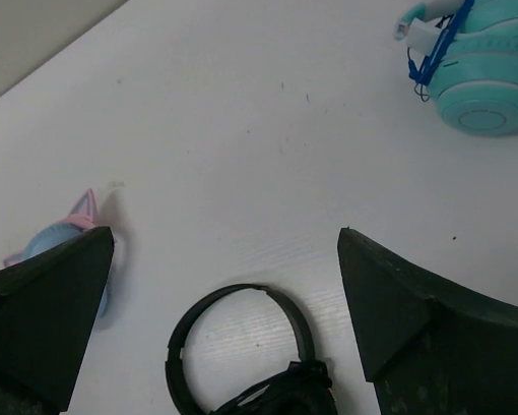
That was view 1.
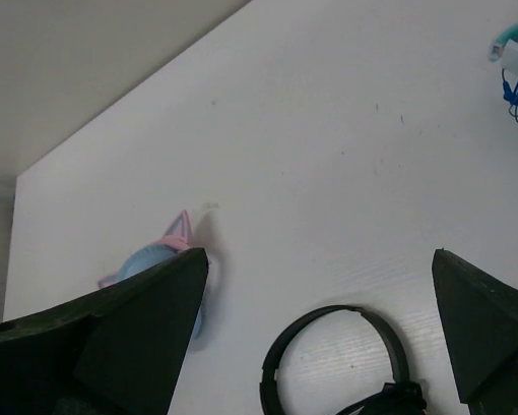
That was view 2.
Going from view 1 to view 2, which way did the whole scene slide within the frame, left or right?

Right.

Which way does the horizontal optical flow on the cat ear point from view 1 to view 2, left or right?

Right.

